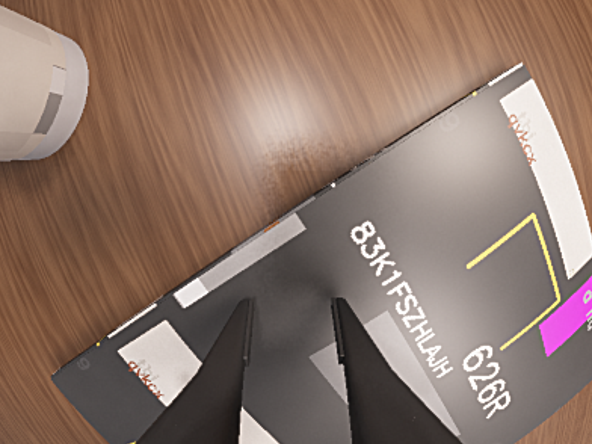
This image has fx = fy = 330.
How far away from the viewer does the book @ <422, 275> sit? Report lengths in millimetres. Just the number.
105
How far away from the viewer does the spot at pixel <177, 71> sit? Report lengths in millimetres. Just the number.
104
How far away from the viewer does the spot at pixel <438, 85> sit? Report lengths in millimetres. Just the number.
104
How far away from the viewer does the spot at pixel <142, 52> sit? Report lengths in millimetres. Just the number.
102
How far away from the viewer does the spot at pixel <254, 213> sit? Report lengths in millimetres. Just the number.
112
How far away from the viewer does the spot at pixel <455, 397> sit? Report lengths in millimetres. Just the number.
114
